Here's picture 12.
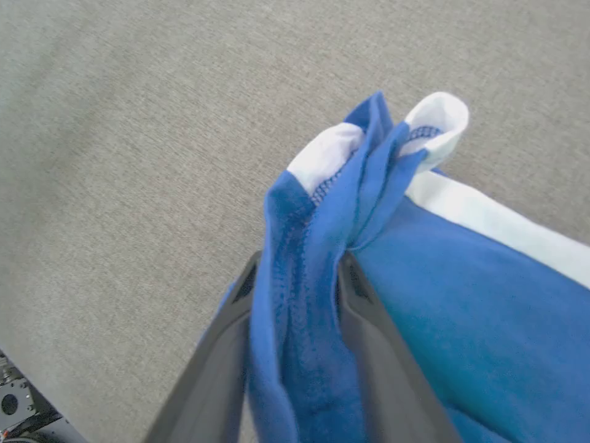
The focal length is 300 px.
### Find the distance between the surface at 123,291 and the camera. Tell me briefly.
Estimated at 16.4 centimeters.

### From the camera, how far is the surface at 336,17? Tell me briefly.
It's 17.7 centimeters away.

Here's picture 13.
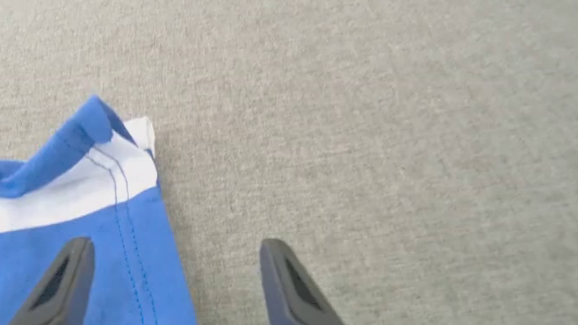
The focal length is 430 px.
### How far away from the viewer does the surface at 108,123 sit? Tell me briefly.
Looks like 14.3 centimeters.

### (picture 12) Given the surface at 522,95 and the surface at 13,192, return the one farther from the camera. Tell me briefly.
The surface at 13,192 is farther.

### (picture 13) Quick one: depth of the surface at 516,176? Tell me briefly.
17.8 centimeters, roughly.

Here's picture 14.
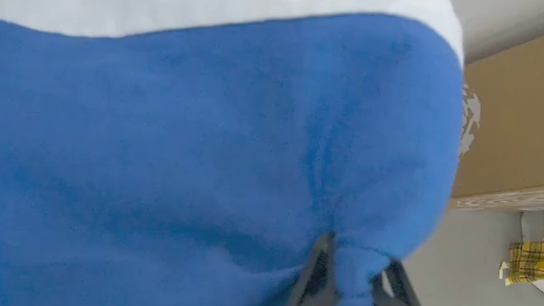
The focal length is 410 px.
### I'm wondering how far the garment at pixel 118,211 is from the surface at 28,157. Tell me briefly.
3.3 centimeters or so.

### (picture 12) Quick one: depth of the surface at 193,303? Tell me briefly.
Its depth is about 15.6 centimeters.

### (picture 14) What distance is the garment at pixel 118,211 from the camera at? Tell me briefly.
Estimated at 13.6 centimeters.

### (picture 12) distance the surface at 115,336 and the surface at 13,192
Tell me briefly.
Somewhere around 11.3 centimeters.

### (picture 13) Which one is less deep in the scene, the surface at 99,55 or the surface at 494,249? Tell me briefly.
The surface at 494,249, by the look of it.

